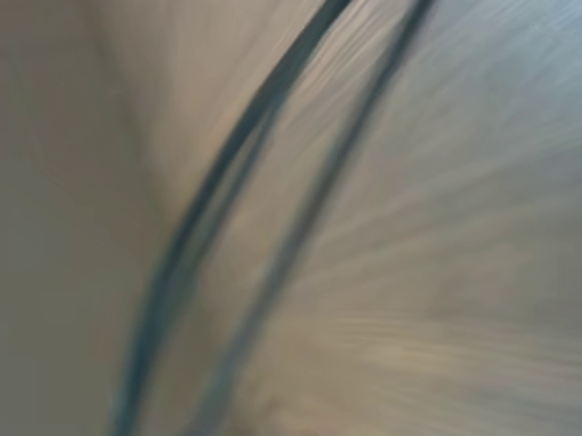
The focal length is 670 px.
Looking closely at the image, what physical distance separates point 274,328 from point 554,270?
367 mm

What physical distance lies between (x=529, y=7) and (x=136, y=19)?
50.9 cm

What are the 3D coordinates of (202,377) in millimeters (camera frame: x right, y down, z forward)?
(-108, 203, 860)

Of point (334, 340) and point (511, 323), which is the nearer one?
point (511, 323)

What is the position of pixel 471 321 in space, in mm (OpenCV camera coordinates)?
(75, 43, 266)

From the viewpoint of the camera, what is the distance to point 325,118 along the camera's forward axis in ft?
1.097

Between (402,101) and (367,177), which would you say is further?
(367,177)

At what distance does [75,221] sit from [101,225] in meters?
0.030

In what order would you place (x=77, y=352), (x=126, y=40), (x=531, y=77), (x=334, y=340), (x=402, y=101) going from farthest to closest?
(x=77, y=352) > (x=126, y=40) > (x=334, y=340) > (x=402, y=101) > (x=531, y=77)

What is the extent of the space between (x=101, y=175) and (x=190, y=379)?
273 mm

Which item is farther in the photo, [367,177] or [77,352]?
[77,352]

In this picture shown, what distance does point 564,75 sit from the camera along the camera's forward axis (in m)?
0.180

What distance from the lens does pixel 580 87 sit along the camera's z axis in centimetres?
17.5

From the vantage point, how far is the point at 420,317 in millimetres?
307

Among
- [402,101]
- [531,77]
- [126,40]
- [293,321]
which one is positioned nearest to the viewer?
[531,77]

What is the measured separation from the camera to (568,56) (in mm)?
176

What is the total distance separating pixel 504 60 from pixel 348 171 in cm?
13.5

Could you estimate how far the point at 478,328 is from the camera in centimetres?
26.2

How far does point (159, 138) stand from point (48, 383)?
0.324 metres

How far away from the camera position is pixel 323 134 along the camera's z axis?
13.52 inches

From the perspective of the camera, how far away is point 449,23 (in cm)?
22.1

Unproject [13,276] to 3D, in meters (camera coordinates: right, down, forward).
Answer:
(-0.314, 0.070, 0.822)

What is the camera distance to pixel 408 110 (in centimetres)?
26.1
